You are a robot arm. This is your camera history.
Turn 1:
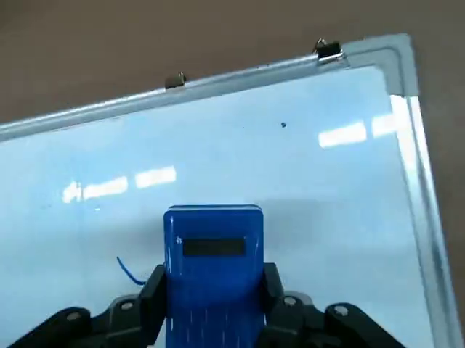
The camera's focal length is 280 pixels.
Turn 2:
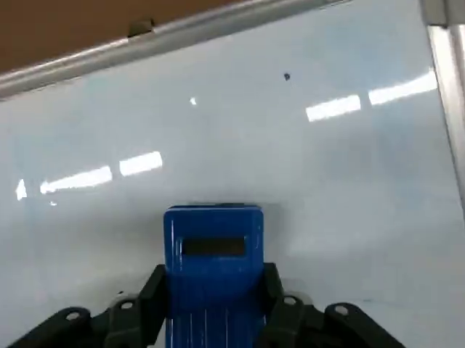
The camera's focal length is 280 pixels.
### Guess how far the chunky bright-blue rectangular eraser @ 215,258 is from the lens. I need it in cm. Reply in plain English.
Somewhere near 13.3 cm.

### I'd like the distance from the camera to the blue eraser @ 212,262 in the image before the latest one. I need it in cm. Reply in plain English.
Roughly 13.6 cm from the viewpoint.

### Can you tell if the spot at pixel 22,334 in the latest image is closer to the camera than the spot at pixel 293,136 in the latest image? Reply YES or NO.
NO

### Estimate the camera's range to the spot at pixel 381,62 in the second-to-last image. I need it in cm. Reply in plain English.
20.0 cm, roughly.

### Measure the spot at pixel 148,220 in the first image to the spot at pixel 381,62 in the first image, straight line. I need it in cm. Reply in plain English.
It comes to 21.5 cm.

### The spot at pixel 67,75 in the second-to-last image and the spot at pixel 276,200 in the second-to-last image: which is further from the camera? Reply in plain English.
The spot at pixel 67,75 in the second-to-last image is farther.

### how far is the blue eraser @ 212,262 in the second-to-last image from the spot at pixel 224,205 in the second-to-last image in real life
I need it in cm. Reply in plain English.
Looks like 3.3 cm.

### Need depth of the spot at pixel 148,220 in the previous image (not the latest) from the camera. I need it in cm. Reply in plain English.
Depth: 23.1 cm.

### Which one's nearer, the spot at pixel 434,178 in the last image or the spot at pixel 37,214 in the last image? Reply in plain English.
Going with the spot at pixel 434,178 in the last image.

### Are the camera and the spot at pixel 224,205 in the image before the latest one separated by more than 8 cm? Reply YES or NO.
YES

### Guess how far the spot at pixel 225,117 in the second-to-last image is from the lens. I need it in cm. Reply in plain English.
Its depth is about 22.2 cm.

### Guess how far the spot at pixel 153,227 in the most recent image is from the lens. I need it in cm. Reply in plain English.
I'd estimate 17.9 cm.

